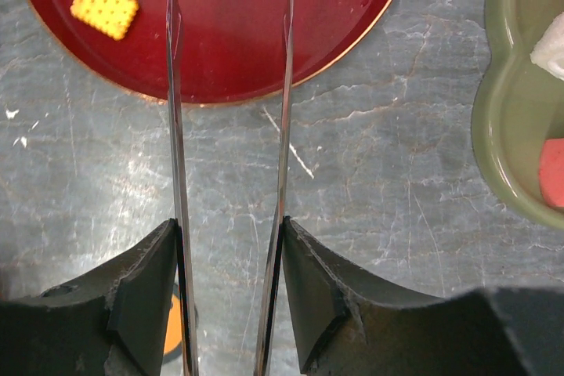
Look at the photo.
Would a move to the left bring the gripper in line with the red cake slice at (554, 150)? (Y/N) N
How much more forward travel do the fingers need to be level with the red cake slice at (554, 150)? 0.094 metres
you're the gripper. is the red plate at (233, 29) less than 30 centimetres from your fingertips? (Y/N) Y
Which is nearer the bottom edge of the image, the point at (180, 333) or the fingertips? the point at (180, 333)
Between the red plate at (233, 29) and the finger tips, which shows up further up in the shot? the red plate at (233, 29)
